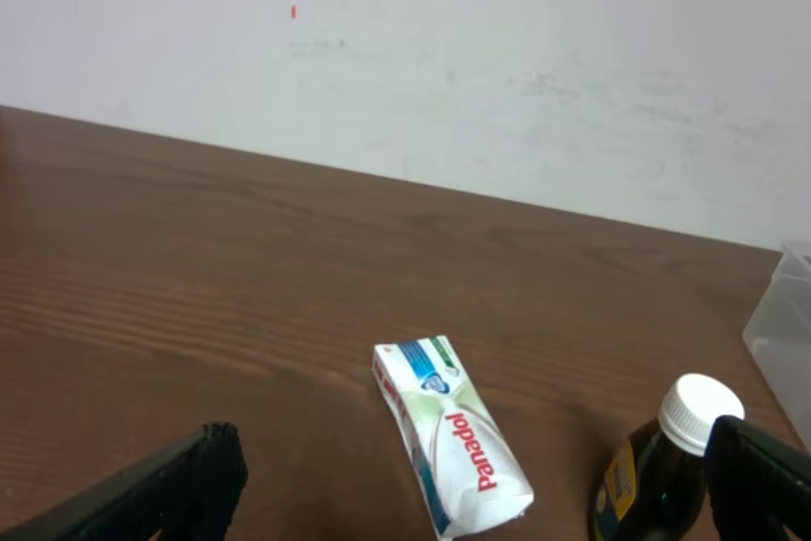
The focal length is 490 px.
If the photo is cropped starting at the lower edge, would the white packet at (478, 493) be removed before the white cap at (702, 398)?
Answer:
Yes.
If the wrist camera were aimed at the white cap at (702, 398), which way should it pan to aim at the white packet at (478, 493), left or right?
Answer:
Left.
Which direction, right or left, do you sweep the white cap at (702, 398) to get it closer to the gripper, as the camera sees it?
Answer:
Left.
